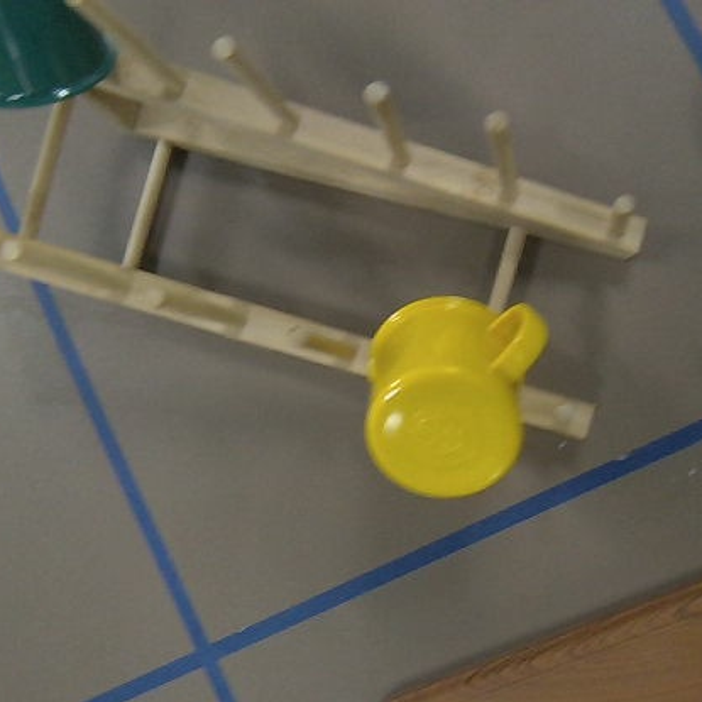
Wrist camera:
Before I pick it up, is the yellow mug wider than 10 cm?

no

What's the camera depth reading for the yellow mug, in cm? Digits only.

32

